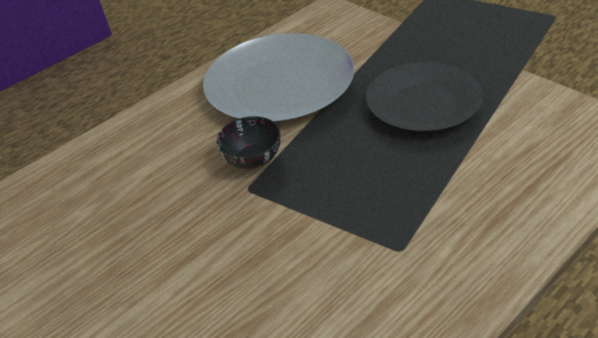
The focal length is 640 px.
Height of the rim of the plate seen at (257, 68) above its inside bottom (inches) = 0.9
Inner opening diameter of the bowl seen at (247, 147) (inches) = 3.7
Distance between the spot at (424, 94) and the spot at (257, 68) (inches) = 12.5
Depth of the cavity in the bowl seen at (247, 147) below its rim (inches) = 1.6
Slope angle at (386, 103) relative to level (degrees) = 23
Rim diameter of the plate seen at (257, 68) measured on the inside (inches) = 10.5
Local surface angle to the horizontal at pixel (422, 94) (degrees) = 0
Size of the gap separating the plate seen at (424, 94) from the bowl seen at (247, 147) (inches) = 6.1
